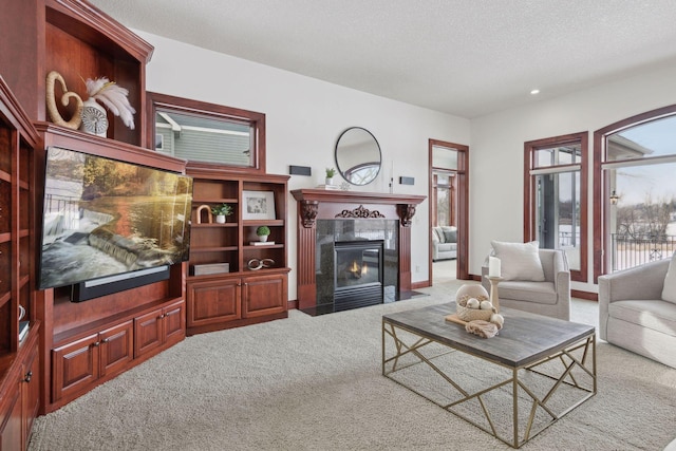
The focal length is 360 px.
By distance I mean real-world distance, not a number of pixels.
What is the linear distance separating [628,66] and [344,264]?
4177 mm

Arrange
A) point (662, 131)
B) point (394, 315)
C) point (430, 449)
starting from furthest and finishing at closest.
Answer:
point (662, 131) → point (394, 315) → point (430, 449)

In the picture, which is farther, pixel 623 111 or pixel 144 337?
pixel 623 111

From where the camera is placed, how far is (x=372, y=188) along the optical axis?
5375 millimetres

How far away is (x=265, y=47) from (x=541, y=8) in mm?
2631

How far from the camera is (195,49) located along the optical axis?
390 centimetres

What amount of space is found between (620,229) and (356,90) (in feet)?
13.4

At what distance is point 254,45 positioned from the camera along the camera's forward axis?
3.86 metres

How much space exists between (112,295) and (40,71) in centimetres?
163

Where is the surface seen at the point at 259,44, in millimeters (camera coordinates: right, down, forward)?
(-827, -1899, 3838)

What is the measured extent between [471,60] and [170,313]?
13.5 feet

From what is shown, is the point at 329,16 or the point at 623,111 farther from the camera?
the point at 623,111

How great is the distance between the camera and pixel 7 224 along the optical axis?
1693 mm

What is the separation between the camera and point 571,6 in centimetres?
312

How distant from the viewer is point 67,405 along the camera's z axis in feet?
7.36

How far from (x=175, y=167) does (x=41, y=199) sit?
1266mm

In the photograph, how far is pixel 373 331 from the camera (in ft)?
12.1

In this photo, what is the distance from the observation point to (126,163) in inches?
104

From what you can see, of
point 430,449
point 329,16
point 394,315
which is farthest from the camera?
point 329,16

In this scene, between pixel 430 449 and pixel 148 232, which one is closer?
pixel 430 449

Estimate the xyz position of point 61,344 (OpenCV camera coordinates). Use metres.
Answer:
(-1.70, 0.73, 2.25)

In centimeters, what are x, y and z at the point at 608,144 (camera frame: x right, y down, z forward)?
(371, -111, 500)

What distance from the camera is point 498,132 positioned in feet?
20.2
